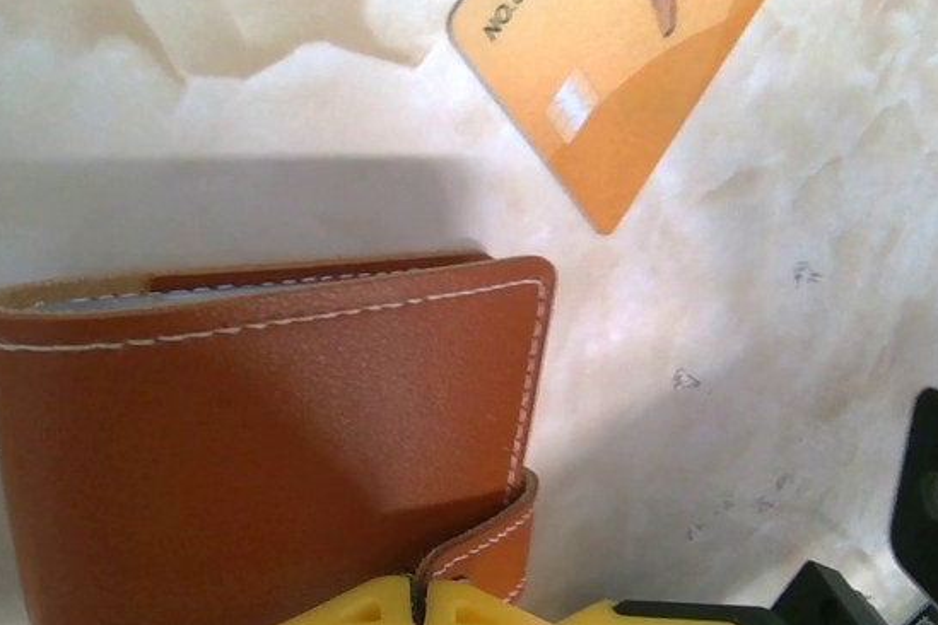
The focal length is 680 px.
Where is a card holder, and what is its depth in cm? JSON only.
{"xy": [233, 446], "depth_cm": 8.3}
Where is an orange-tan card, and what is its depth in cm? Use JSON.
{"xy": [598, 50], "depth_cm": 11.7}
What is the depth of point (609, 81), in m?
0.120
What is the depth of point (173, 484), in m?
0.080
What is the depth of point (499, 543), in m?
0.110
